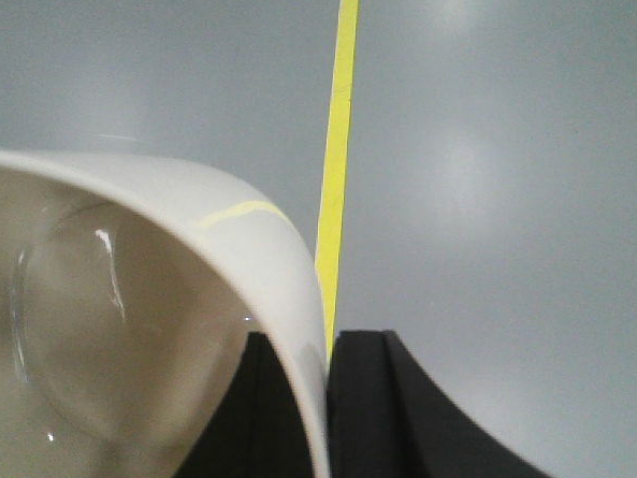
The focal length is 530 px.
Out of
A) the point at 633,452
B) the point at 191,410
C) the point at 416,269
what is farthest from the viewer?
the point at 416,269

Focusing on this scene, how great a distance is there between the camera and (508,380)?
98.9 centimetres

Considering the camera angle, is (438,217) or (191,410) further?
(438,217)

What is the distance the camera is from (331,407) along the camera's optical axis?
9.3cm

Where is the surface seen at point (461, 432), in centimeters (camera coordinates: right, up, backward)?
(2.1, -2.8, -7.9)

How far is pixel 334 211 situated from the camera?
1425 mm

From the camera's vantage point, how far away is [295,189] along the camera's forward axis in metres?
1.365

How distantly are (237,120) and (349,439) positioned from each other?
102.6 cm

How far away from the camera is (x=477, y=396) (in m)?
0.993

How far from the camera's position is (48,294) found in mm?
174

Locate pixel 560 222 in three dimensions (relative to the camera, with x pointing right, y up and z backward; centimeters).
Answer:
(62.2, 4.2, -137.4)

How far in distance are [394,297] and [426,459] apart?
1.216 metres

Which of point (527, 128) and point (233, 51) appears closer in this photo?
point (233, 51)

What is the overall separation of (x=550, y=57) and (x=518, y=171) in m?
0.453

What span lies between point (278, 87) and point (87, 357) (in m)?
0.938

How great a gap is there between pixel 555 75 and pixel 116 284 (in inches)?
49.01

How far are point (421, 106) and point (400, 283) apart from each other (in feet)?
1.429

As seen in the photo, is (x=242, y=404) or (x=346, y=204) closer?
(x=242, y=404)

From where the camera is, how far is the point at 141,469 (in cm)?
17.7

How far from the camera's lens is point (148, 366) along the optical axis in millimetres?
179

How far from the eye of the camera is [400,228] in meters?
1.401

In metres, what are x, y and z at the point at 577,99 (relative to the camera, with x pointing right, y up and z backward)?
(0.666, 0.360, -1.366)

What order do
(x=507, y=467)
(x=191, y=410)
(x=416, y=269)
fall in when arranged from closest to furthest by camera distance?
(x=507, y=467) < (x=191, y=410) < (x=416, y=269)
